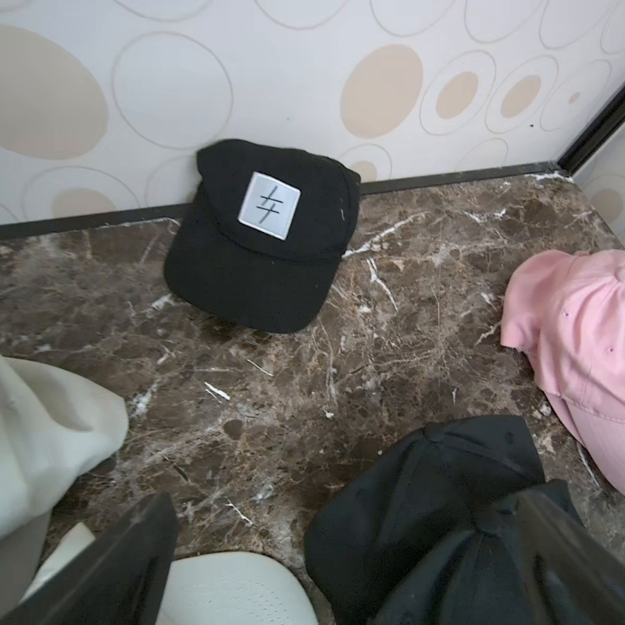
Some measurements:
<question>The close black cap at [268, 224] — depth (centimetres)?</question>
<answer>about 35.0cm</answer>
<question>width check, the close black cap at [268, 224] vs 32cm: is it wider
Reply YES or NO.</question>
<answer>NO</answer>
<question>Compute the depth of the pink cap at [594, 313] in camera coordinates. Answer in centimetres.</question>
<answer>about 35.8cm</answer>
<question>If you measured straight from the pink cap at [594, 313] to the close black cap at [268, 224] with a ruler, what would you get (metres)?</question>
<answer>about 0.343m</answer>
